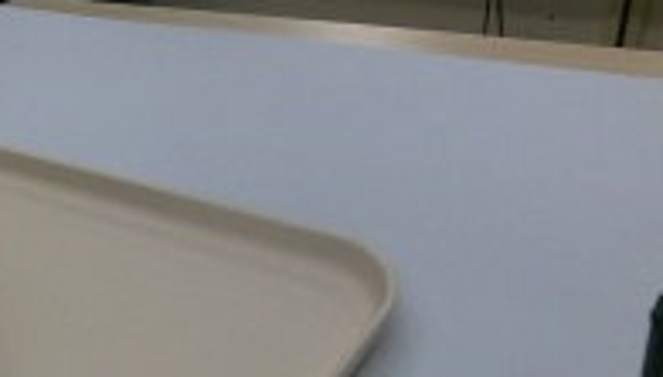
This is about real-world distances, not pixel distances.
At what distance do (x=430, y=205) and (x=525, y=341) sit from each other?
3.43 inches

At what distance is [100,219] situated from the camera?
30.4 cm

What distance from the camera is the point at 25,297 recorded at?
25.7cm

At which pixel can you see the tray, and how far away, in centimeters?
[56,283], 26.4 centimeters

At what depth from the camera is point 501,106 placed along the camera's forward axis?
1.326 feet

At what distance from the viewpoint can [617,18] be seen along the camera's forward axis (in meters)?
1.52

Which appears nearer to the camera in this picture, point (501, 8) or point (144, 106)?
point (144, 106)

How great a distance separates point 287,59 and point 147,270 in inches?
9.27

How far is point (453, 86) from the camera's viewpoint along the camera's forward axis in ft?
1.41

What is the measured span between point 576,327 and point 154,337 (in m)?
0.14

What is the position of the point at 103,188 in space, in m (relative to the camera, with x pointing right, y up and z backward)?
(-0.100, 0.000, -0.315)

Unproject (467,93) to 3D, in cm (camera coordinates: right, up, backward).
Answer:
(7.0, 5.0, -42.0)

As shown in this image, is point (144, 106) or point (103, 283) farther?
point (144, 106)

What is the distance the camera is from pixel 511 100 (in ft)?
1.34

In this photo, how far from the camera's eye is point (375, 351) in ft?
0.78

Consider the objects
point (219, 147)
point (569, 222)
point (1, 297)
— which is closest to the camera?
point (1, 297)

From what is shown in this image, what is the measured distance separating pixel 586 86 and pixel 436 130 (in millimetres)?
98

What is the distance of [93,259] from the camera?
0.911 feet
